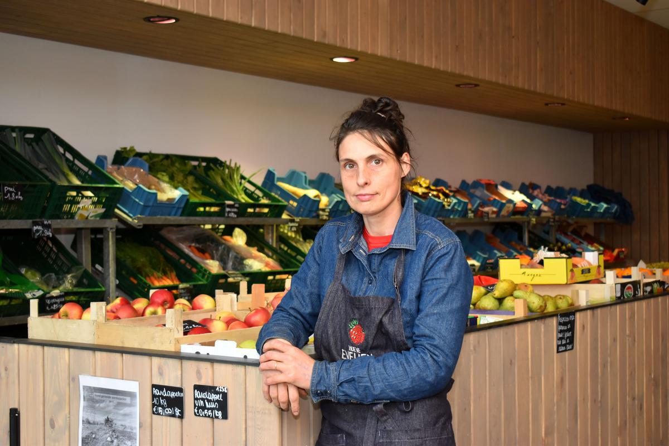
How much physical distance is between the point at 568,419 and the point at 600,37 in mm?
4405

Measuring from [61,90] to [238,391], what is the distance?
276 cm

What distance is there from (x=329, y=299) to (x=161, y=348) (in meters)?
0.77

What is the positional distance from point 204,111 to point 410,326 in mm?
3538

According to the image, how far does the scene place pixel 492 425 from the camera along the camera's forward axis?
3.18 m

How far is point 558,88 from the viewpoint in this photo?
255 inches

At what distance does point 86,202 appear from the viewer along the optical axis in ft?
13.1

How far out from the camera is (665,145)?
9.08 metres

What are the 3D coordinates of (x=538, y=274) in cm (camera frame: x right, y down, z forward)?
(106, 26, 427)

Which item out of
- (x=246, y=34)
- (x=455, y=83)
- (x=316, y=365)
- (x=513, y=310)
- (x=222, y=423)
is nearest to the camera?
(x=316, y=365)

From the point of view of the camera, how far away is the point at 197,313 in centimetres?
347

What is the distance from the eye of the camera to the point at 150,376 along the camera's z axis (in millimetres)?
2578

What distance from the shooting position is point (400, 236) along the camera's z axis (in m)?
2.11

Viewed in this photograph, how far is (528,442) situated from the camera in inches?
134

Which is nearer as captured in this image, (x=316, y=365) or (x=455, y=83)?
(x=316, y=365)

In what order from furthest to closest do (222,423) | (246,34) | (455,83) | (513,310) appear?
(455,83) → (246,34) → (513,310) → (222,423)

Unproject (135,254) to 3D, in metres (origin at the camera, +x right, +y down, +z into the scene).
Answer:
(-1.10, 0.17, 4.54)

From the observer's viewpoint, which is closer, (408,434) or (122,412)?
(408,434)

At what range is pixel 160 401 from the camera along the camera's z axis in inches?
100

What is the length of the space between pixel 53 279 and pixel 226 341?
5.85ft

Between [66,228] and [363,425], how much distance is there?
2.88 m

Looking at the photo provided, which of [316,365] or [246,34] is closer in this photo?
[316,365]

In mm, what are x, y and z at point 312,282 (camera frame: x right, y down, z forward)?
(-61, 167, 2291)
